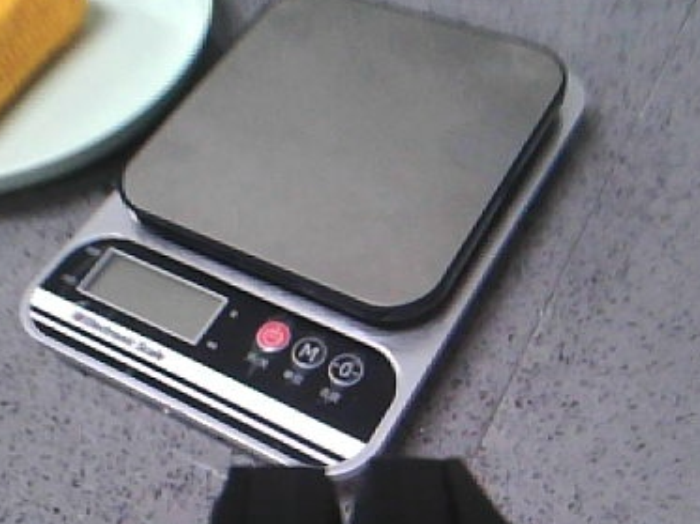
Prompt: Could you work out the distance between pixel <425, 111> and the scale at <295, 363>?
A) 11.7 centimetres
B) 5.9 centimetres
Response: A

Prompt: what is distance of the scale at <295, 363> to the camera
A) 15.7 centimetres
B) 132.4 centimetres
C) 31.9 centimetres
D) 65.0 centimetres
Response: C

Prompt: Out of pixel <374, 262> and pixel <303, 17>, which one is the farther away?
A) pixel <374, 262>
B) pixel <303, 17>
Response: B

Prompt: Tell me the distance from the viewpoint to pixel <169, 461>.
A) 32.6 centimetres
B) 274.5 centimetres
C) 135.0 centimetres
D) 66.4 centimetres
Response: A

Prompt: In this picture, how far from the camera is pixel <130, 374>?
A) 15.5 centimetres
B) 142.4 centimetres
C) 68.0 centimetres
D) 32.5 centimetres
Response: D

